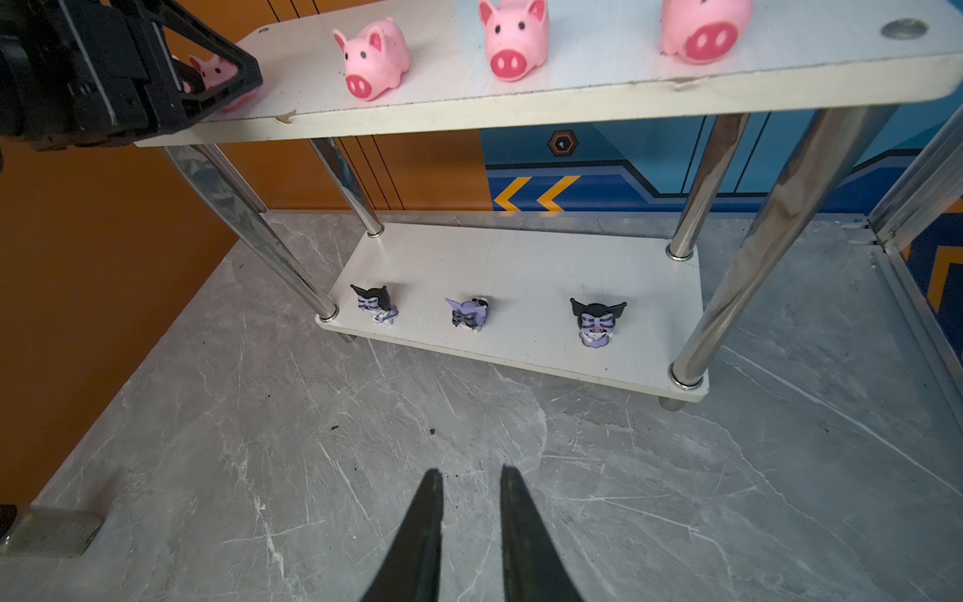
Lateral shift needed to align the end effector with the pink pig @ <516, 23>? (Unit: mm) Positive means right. +24
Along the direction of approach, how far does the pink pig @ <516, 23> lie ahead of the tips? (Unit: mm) 128
